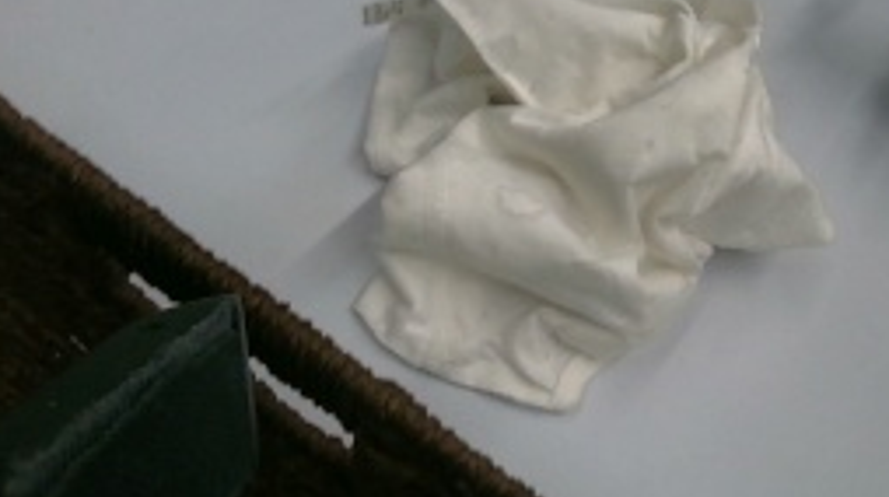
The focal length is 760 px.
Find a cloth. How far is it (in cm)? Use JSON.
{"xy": [568, 183], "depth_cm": 28.7}
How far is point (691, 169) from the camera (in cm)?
27.8
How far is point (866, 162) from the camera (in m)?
0.444
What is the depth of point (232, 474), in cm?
8.5
